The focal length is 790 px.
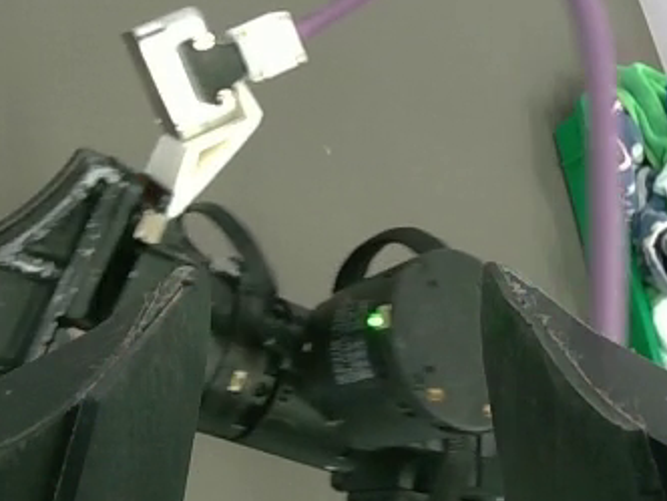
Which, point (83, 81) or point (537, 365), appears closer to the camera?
point (537, 365)

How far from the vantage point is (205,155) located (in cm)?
27.0

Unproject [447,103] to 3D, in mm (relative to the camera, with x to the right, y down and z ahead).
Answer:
(114, -148, 782)

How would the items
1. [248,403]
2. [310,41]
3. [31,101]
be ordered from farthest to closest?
[310,41] → [31,101] → [248,403]

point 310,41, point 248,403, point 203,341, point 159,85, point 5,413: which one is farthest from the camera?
point 310,41

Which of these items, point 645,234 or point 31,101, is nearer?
point 31,101

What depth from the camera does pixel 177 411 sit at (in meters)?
0.12

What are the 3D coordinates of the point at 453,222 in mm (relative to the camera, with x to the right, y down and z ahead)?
(112, -27, 737)

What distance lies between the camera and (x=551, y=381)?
0.10m

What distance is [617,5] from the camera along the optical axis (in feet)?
3.22

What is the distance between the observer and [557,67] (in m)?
0.88

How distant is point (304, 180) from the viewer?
67.4cm

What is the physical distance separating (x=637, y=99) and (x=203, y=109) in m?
0.66

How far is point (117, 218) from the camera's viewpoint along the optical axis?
251mm

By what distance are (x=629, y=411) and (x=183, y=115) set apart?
0.675 ft

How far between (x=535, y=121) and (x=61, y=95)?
489 millimetres

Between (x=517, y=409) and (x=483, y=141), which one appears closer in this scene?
(x=517, y=409)

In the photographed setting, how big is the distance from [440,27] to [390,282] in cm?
62.6

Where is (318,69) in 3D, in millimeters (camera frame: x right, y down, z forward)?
(-14, -168, 717)

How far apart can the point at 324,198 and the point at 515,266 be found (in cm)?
20.8

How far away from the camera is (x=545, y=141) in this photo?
2.734 feet

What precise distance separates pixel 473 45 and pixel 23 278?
66.9 centimetres

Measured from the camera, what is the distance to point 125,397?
96 mm
